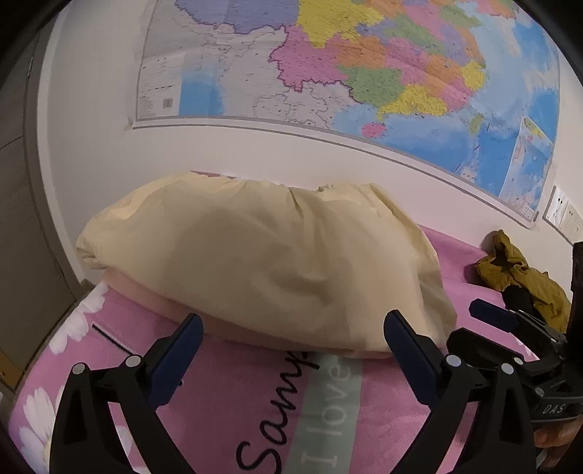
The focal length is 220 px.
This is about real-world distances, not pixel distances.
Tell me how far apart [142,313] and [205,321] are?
0.078 m

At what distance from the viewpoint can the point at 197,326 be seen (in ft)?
0.328

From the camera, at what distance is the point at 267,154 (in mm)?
366

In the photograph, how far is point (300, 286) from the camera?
0.517 feet

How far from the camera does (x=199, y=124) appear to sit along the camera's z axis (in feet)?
1.161

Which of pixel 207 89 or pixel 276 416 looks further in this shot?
pixel 207 89

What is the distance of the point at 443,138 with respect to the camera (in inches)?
10.68

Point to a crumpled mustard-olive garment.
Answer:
[524,274]

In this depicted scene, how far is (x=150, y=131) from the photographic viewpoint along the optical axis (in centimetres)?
37.6

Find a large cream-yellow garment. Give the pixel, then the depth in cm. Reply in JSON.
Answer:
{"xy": [262, 262], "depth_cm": 16.5}

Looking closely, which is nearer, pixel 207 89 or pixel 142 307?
pixel 142 307

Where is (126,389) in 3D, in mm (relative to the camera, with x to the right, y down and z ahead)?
(-54, 45, 47)

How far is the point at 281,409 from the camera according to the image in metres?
0.143

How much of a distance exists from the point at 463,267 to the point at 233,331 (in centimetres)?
44.4

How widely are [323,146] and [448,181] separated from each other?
22.9cm

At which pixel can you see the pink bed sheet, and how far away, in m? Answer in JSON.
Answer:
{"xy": [225, 401], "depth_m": 0.140}

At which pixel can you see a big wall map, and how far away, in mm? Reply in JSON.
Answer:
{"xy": [346, 73], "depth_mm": 258}

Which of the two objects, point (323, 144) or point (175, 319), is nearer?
point (175, 319)

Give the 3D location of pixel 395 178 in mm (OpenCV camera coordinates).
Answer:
(174, -120, 336)

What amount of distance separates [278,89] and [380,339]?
371 mm

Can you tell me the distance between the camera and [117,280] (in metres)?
0.191
